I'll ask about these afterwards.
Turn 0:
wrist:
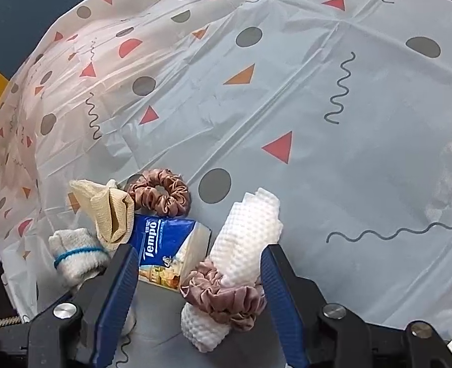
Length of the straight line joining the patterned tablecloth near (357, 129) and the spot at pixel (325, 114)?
Approx. 2.9cm.
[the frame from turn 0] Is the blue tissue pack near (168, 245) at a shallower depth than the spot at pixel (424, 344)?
No.
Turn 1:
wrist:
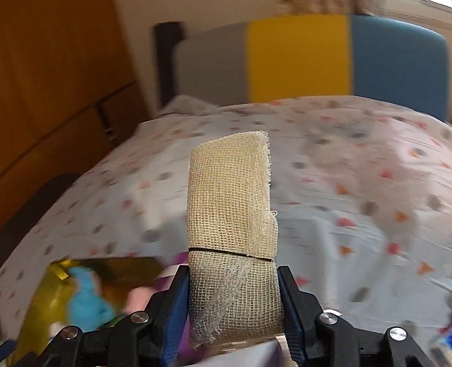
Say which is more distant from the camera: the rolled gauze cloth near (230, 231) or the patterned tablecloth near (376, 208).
The patterned tablecloth.
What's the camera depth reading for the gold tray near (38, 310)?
Approx. 30.8cm.
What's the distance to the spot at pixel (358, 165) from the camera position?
Approx. 48.1cm.
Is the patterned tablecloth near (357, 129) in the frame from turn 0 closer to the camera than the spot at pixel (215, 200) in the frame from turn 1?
No.
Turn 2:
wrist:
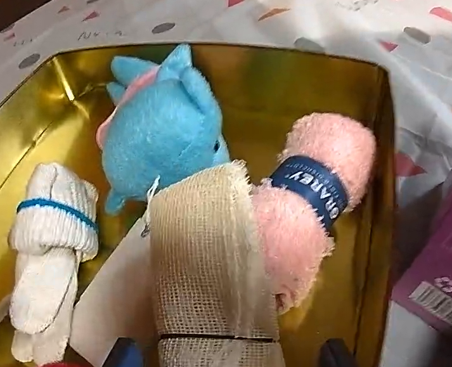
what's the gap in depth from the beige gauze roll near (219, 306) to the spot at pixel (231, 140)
Approx. 13.9cm.
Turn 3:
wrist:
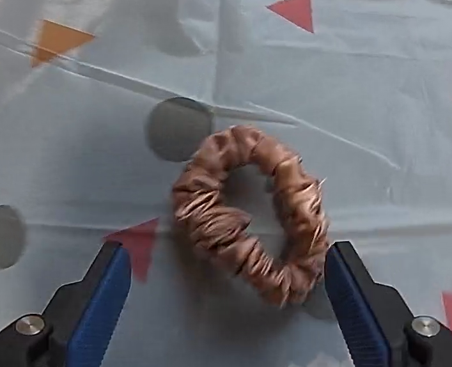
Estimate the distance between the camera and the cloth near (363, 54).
Approx. 17.8cm.
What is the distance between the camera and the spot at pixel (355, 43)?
Approx. 18.0cm.
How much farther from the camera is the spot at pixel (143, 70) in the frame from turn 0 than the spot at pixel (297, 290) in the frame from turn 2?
20.6cm.
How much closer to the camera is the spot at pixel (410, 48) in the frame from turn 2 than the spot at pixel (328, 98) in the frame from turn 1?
39.1cm.
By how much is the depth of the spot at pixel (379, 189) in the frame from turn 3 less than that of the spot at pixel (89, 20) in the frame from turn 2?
31.3cm.
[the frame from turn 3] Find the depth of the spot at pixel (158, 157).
Approx. 17.2cm.
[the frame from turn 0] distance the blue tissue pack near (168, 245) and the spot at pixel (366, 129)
Approx. 16.6cm.
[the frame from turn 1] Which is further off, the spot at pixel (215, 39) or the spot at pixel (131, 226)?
The spot at pixel (215, 39).
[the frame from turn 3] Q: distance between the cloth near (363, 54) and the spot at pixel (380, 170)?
Approx. 6.0cm.
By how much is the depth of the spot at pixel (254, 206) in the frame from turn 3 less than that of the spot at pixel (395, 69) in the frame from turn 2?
15.2cm.
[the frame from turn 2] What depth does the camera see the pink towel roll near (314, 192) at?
Approx. 18.6cm.
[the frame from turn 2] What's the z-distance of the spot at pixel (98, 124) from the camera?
Approx. 31.1cm.
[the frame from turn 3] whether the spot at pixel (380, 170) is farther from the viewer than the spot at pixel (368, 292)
Yes.
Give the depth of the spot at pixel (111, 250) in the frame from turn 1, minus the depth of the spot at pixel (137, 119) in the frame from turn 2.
24.8cm.
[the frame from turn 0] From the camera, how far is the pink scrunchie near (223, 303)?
Approx. 17.1cm.
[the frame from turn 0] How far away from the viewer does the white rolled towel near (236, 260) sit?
Approx. 18.3cm.
